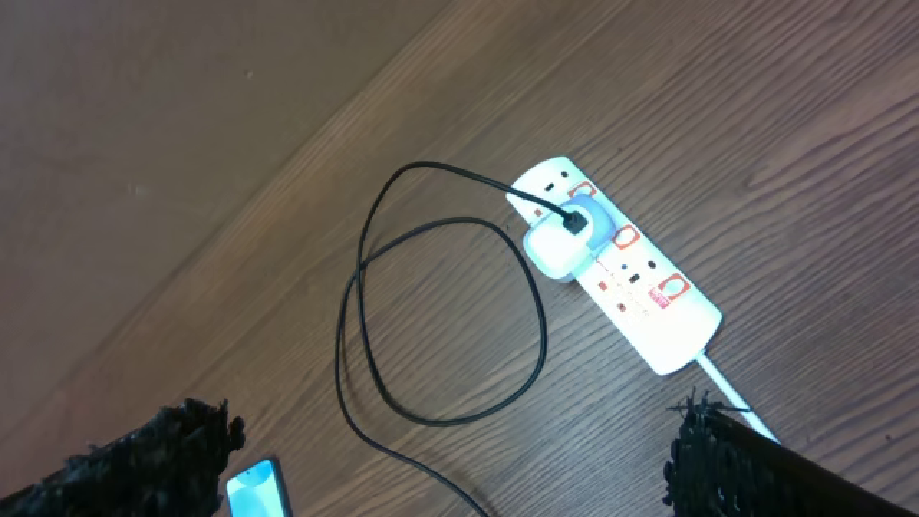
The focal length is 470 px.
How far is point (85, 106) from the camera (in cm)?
44.1
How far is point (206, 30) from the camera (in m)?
0.444
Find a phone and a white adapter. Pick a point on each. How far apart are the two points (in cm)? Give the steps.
Phone: pixel (266, 494), depth: about 49.0 cm
White adapter: pixel (665, 316), depth: about 35.4 cm
Offset in the image plane: about 41.5 cm
Depth offset = 49.0 - 35.4 = 13.6 cm
Distance = sqrt(offset in the image plane^2 + depth offset^2) = sqrt(41.5^2 + 13.6^2) = 43.7 cm
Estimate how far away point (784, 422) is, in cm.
32.9
